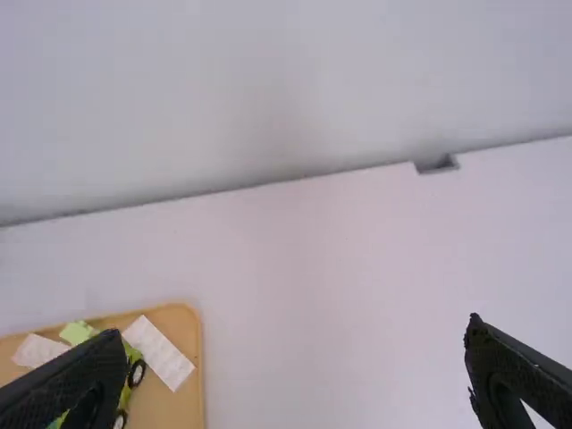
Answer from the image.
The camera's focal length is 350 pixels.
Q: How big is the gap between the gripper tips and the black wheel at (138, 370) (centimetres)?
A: Looks like 34.7 centimetres.
